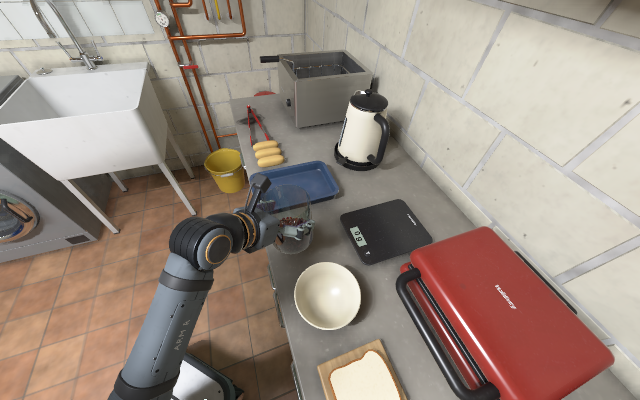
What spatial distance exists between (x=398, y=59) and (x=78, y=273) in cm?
209.3

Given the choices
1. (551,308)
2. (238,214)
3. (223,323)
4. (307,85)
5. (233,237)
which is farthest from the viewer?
(223,323)

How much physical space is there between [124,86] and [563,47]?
1.932m

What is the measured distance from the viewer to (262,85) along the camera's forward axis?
5.948 ft

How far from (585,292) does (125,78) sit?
2124 millimetres

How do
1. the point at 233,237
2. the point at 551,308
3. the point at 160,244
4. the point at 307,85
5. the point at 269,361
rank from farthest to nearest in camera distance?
the point at 160,244, the point at 269,361, the point at 307,85, the point at 551,308, the point at 233,237

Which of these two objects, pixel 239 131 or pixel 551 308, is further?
pixel 239 131

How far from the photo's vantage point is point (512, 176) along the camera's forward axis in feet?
1.916

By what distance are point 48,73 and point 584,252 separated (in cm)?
231.6

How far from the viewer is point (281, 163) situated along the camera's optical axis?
0.845 meters

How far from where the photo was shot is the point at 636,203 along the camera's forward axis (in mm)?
405

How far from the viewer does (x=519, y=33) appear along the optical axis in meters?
0.503

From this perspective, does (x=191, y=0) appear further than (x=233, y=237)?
Yes

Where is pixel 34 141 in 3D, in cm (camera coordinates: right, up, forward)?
(-128.0, 26.2, 106.5)

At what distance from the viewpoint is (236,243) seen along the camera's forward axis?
0.364 m

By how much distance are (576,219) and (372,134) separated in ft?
1.683

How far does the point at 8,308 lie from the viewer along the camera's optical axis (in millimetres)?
1311

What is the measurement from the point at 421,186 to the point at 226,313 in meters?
1.239

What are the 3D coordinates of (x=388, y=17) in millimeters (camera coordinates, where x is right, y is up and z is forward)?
(247, 659, 858)

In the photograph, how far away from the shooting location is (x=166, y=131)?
5.080 ft

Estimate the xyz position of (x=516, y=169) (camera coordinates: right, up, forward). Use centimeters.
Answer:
(47.3, 7.3, 57.2)

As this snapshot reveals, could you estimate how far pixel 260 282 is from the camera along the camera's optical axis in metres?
1.473

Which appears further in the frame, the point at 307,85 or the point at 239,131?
the point at 239,131
